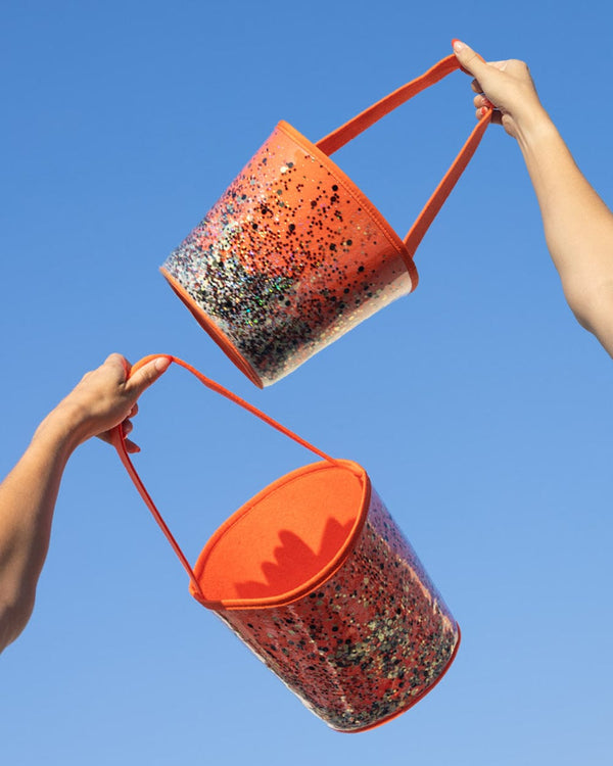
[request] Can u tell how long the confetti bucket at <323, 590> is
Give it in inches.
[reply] 16.5 in
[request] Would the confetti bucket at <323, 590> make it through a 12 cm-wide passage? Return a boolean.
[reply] false
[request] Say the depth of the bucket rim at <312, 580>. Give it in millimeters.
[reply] 1507 mm
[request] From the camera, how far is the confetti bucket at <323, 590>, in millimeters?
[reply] 1517 mm
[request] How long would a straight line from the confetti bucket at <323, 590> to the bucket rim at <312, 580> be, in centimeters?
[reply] 1.8 cm
